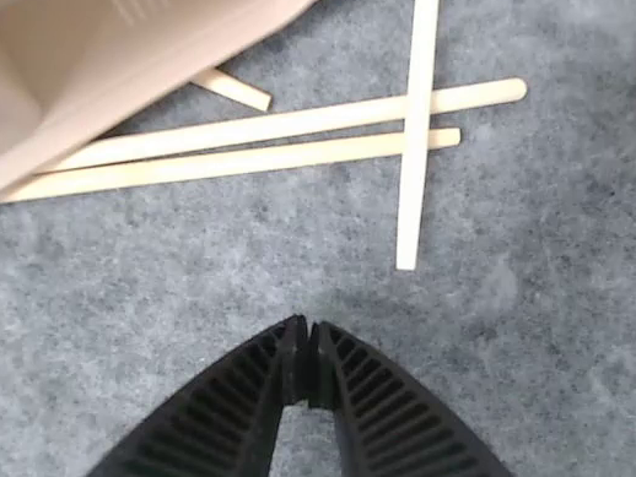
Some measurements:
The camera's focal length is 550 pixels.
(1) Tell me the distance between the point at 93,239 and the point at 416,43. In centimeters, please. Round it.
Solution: 9 cm
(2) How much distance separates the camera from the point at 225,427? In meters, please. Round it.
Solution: 0.09 m
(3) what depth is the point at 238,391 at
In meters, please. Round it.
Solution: 0.11 m
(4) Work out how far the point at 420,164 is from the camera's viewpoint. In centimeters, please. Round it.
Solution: 13 cm
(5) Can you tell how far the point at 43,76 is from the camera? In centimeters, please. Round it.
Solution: 13 cm
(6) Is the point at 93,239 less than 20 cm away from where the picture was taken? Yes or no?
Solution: yes
